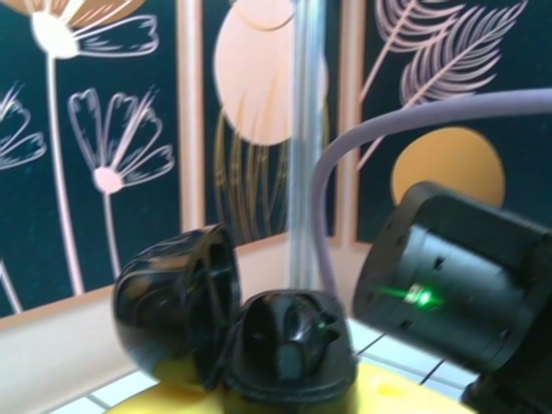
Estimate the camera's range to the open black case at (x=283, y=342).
75 mm
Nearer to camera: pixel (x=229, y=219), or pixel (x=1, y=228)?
Pixel (x=1, y=228)
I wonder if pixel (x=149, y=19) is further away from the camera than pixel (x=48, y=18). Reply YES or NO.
YES
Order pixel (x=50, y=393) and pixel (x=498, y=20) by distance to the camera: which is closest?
Pixel (x=50, y=393)
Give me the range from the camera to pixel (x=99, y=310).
623 mm
